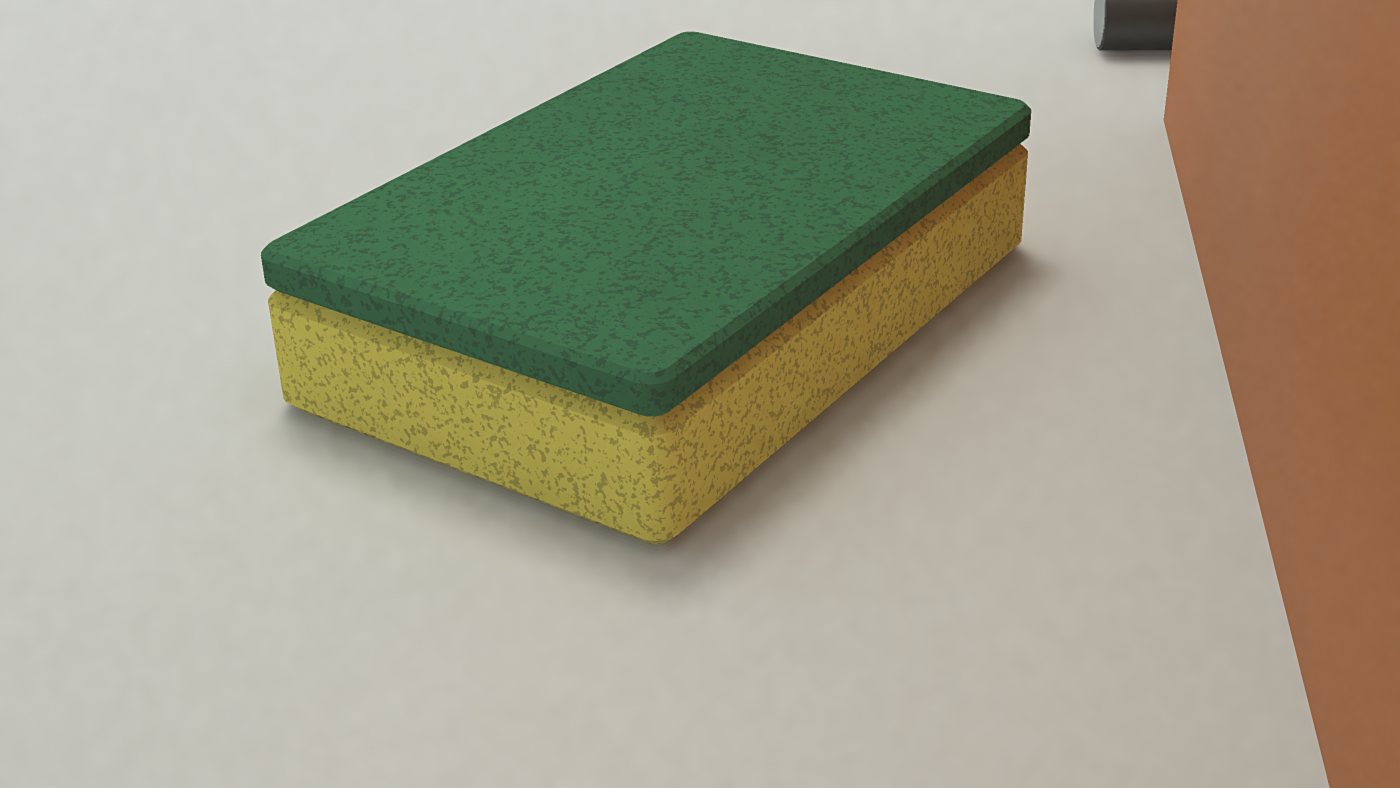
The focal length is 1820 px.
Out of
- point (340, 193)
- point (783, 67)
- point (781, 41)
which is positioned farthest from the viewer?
point (781, 41)

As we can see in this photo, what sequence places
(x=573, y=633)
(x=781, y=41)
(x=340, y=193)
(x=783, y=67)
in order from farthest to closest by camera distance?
(x=781, y=41)
(x=340, y=193)
(x=783, y=67)
(x=573, y=633)

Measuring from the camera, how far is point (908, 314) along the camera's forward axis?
26.3 cm

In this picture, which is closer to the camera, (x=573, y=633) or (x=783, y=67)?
(x=573, y=633)

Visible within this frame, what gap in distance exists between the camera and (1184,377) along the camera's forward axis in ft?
0.846

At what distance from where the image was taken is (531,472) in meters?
0.229

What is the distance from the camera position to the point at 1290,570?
0.688ft

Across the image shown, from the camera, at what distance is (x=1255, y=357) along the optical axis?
237 mm

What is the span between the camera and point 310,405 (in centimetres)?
25.0

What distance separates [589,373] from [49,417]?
0.287 ft

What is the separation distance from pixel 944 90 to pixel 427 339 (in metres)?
0.101

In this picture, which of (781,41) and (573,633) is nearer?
(573,633)

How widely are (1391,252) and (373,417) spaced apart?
131 mm

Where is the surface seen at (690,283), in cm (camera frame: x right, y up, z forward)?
(-0.1, 1.4, 23.1)

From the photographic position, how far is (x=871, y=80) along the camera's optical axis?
291 mm

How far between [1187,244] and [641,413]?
12.1 centimetres

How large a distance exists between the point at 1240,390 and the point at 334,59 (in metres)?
0.210

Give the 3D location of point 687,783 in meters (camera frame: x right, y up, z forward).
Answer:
(-0.001, -0.040, 0.188)

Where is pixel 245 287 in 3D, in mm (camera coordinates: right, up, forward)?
(-72, 17, 288)

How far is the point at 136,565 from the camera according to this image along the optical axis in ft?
0.733

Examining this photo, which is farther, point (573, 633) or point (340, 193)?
point (340, 193)

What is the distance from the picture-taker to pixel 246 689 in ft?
0.665

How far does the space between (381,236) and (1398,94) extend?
0.131m
